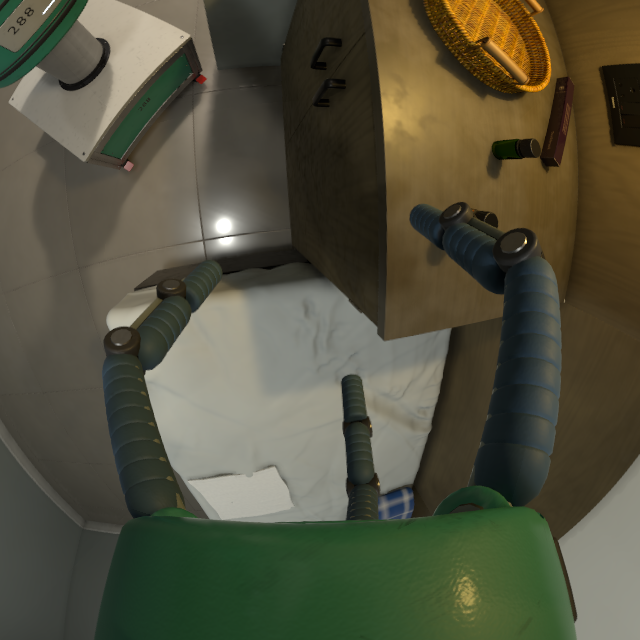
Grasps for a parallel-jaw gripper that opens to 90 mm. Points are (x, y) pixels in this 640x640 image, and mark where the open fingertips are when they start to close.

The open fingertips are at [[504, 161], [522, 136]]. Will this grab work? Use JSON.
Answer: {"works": true}

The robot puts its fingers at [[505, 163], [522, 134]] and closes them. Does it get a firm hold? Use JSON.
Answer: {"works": true}

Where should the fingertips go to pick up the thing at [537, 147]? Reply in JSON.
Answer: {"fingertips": [[510, 131], [518, 167]]}

